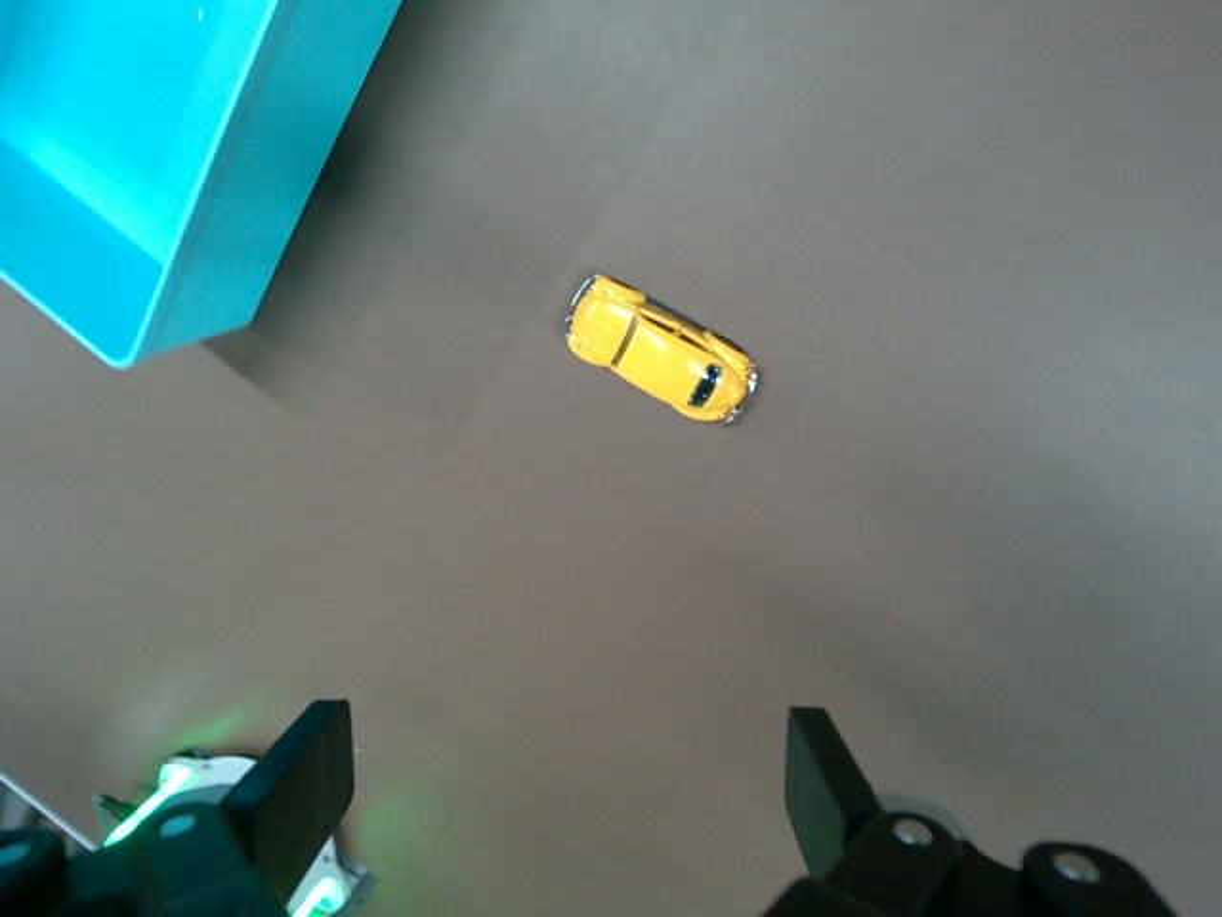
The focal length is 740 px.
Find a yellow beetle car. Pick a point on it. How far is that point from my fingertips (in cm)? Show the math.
Where the fingertips would meet: pixel (570, 746), depth ≈ 16.4 cm
Yellow beetle car: pixel (617, 329), depth ≈ 40.5 cm
Ahead = object depth - fingertip depth = 40.5 - 16.4 = 24.1 cm
Right of the fingertips ≈ 1.1 cm
Down from the fingertips ≈ -13.7 cm
Distance = sqrt(ahead^2 + right^2 + down^2) = sqrt(24.1^2 + 1.1^2 + (-13.7)^2) = 27.7 cm
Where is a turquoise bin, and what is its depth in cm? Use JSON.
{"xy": [172, 125], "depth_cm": 46.4}
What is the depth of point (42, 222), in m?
0.46
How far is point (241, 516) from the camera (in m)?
0.54
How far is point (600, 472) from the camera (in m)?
0.46
